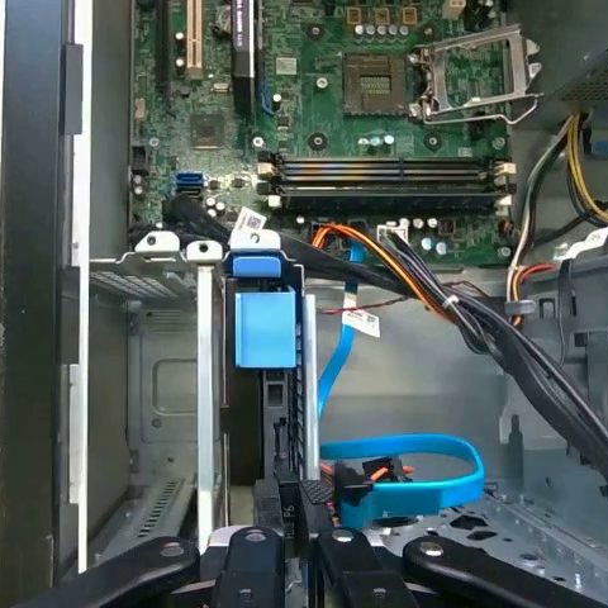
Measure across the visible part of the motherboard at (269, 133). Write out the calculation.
Actual size ≈ 24.1 cm
Endpoints: (134, 133), (507, 133)
Size in pixels = 507 - 134 = 373 px
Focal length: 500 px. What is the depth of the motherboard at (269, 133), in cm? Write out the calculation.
Depth = focal length · actual size / size in pixels = 500 · 24.1 / 373 = 32.3 cm
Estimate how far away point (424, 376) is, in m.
0.334
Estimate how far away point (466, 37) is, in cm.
31.6
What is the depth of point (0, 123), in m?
0.161
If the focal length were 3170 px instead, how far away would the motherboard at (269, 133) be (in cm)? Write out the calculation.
Depth = focal length · actual size / size in pixels = 3170 · 24.1 / 373 = 204.8 cm
